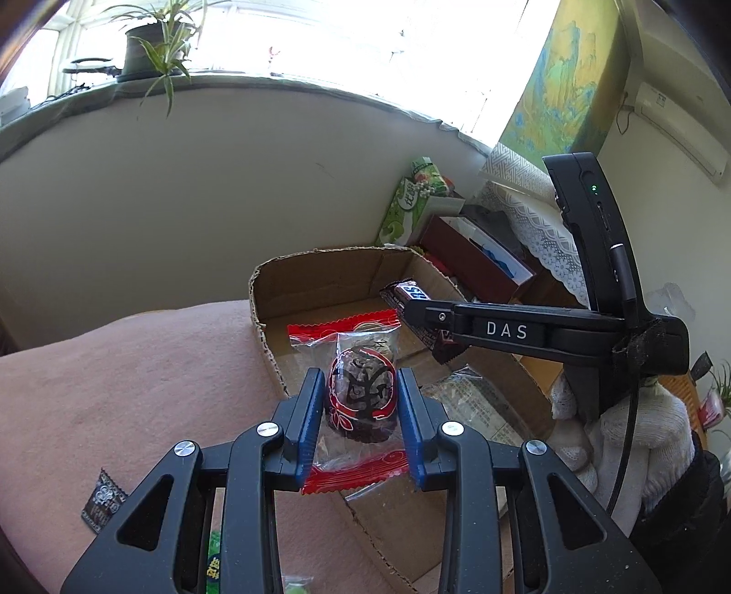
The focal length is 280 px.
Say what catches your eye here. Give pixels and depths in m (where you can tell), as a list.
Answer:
- clear red-edged snack packet [360,398]
- small dark sweet wrapper [102,501]
- open cardboard box [260,293]
- bar [411,293]: 0.210 m

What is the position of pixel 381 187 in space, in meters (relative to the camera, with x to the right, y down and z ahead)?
(0.059, -0.328, 0.740)

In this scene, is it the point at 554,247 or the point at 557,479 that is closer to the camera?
the point at 557,479

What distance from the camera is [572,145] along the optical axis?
3.456 ft

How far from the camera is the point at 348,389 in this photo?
10.9cm

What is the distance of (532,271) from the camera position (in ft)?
2.346

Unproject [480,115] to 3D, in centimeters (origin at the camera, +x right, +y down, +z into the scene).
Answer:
(86.1, -134.5, 153.8)

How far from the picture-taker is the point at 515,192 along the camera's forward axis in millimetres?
1009

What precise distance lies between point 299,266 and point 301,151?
1.472 ft

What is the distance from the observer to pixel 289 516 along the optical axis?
13.6cm

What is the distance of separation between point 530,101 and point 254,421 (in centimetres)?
118.7

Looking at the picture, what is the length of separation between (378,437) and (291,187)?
613 mm

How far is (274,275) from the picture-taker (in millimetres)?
214

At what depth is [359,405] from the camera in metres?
0.105

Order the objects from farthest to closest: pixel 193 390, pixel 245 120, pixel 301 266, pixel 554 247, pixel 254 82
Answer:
pixel 554 247
pixel 245 120
pixel 254 82
pixel 301 266
pixel 193 390

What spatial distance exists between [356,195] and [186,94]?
1.656ft

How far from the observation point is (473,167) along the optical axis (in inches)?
34.05

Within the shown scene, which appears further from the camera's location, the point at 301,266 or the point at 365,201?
the point at 365,201
